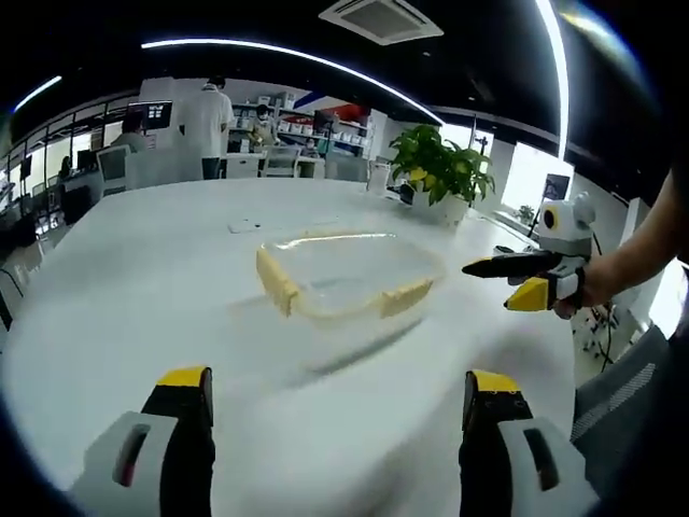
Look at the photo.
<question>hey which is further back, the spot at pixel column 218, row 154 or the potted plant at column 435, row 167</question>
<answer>The spot at pixel column 218, row 154</answer>
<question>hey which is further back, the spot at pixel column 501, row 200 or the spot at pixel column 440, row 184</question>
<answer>The spot at pixel column 501, row 200</answer>
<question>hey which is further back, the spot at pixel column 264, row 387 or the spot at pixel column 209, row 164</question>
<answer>The spot at pixel column 209, row 164</answer>
